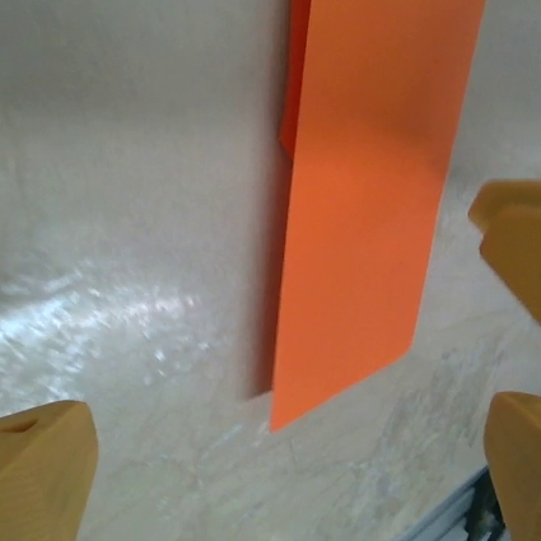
| the sheet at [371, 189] side relative to gripper (left/right) | Right. |
| the sheet forward offset from the gripper tips along the approach axis | 11 cm. |
